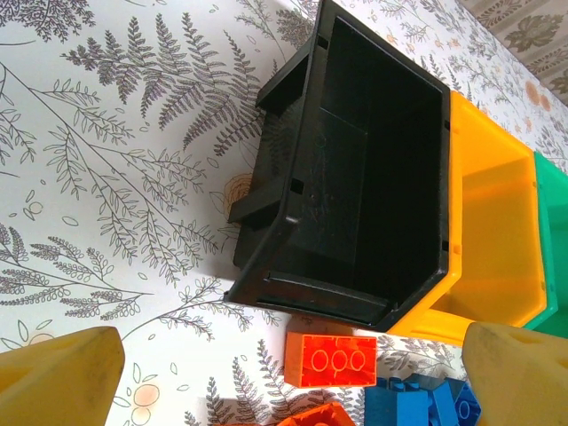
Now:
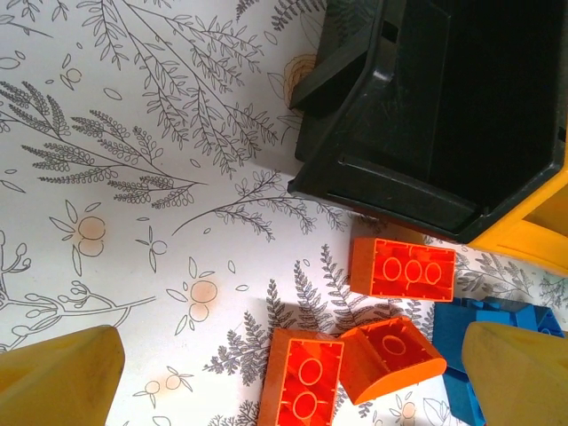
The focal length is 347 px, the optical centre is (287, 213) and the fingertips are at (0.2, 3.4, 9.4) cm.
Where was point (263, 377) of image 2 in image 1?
out of view
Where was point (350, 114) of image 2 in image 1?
[269, 246]
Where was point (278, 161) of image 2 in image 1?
[218, 268]
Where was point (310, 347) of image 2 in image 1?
out of view
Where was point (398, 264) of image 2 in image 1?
[325, 355]
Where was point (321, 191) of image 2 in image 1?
[252, 300]
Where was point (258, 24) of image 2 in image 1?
[202, 152]
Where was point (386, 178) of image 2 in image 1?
[307, 286]
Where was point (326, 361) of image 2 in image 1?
out of view
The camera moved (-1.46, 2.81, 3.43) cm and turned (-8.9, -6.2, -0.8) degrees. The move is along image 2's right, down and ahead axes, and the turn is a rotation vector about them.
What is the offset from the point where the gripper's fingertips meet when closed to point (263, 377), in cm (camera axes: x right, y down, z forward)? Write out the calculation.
Match in image 1: out of view, so can't triangulate
Depth by eye ≈ 17.9 cm
Right of the camera = (x − centre x) × depth / focal length = (263 − 287) × 17.9 / 347 = -1.2 cm
Down from the camera = (y − centre y) × depth / focal length = (377 − 213) × 17.9 / 347 = 8.5 cm
Offset = (right, down, depth) − fingertips = (-1.2, 8.5, 17.9) − (0.2, 3.4, 9.4) = (-1.4, 5.1, 8.5) cm
Is that point where the fingertips would close? no
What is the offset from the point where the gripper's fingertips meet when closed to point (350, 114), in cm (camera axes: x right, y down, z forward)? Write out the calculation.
Match in image 1: (269, 246)
Lens distortion: small
With the camera's turn undone = (269, 246) rotated by (8.9, 6.2, 0.8) degrees = (307, 192)
Parallax in y = 192 − 114 = 78 px
Pixels from centre = 192 − 213 = -21 px
Depth = (focal length × move down − pixels from centre × move ahead) / parallax = (347 × 2.81 − (-21) × 3.43) / 78 = (975.07 − (-72.03)) / 78 = 1047.1 / 78 = 13.4 cm
Right of the camera = (x − centre x) × depth / focal length = (350 − 287) × 13.4 / 347 = 2.4 cm
Down from the camera = (y − centre y) × depth / focal length = (114 − 213) × 13.4 / 347 = -3.8 cm
Offset = (right, down, depth) − fingertips = (2.4, -3.8, 13.4) − (0.2, 3.4, 9.4) = (2.2, -7.2, 4.0) cm
Is that point where the fingertips would close? no
